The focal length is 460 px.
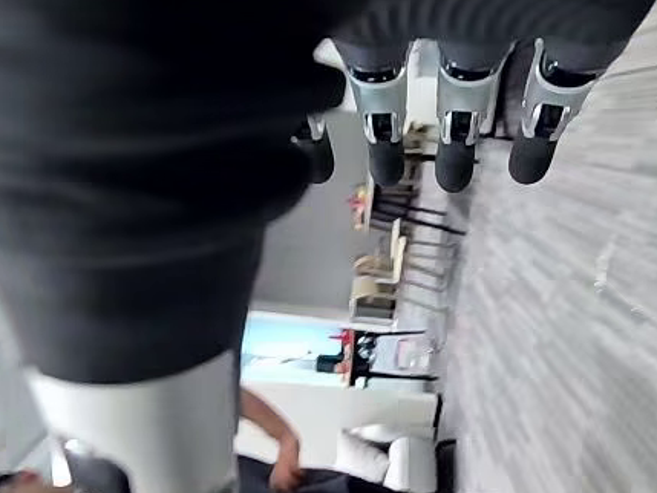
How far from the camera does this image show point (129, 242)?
0.063 meters

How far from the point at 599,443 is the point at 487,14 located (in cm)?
136.1

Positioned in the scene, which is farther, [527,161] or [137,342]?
[527,161]

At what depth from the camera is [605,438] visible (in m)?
1.091

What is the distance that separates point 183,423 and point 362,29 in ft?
0.265

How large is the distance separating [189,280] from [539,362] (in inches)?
65.22

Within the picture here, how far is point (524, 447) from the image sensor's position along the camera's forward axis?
153.0cm

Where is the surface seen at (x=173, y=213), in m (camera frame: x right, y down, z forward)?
(-0.020, -0.004, 0.062)

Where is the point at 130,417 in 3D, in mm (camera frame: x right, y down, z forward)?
(-37, 32, 90)

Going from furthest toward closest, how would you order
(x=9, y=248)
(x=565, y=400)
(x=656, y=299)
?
(x=565, y=400) → (x=656, y=299) → (x=9, y=248)

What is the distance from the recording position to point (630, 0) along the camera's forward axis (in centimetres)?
7.1

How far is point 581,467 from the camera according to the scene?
46.71 inches

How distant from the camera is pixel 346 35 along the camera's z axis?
0.081 meters

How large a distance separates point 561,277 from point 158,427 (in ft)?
5.060

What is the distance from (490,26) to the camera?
7.6 cm

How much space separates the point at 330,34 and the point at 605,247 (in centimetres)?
136.5

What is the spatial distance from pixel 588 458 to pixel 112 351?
4.619 feet

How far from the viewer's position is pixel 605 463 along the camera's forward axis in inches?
42.46

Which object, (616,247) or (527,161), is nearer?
(527,161)

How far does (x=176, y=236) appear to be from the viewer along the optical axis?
64 mm

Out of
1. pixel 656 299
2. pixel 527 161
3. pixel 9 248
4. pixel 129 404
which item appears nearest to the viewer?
pixel 9 248

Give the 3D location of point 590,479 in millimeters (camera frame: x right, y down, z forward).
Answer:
(694, 619, 1138)

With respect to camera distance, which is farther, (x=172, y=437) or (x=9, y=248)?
(x=172, y=437)
